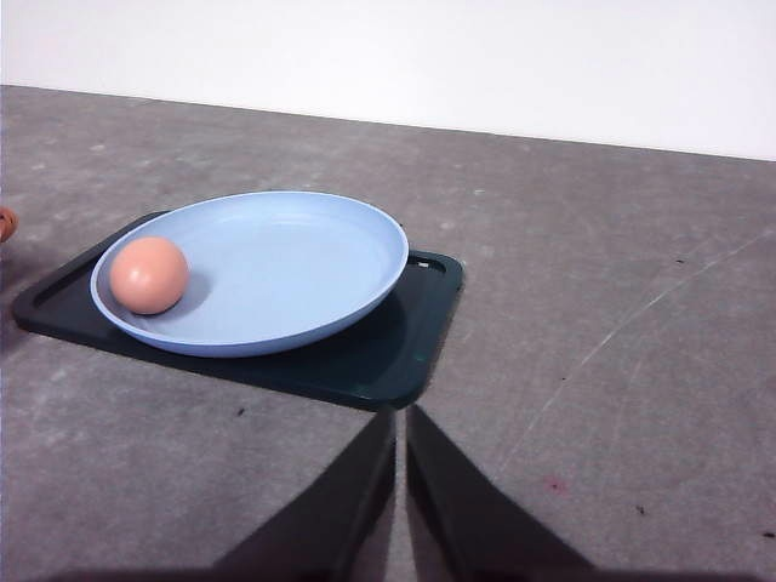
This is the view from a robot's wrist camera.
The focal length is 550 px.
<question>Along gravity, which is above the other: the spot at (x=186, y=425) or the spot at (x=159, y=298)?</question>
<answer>spot at (x=159, y=298)</answer>
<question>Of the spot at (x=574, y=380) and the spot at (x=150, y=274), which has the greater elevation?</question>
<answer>spot at (x=150, y=274)</answer>
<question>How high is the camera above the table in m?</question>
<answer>0.212</answer>
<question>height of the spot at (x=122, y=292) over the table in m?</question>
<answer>0.032</answer>
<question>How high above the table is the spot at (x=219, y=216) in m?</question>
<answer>0.022</answer>
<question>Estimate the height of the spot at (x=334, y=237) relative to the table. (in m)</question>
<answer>0.017</answer>
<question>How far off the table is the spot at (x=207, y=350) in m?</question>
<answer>0.026</answer>
